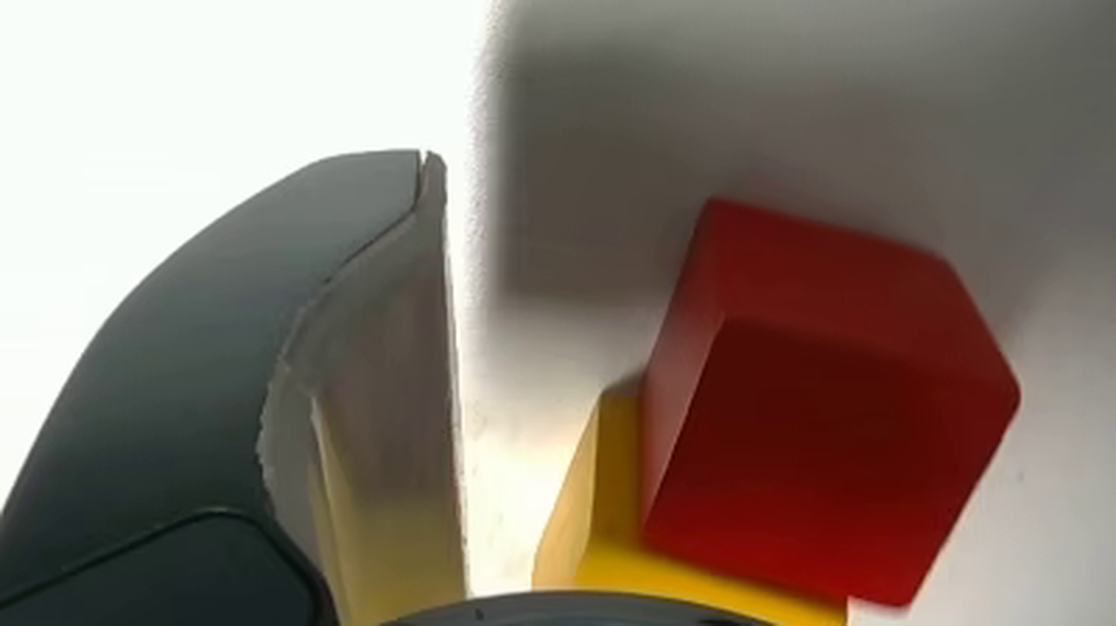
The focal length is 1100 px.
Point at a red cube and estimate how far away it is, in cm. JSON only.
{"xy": [823, 395], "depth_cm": 14.3}
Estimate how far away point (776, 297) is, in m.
0.148
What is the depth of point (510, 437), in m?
0.203
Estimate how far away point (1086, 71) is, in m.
0.158
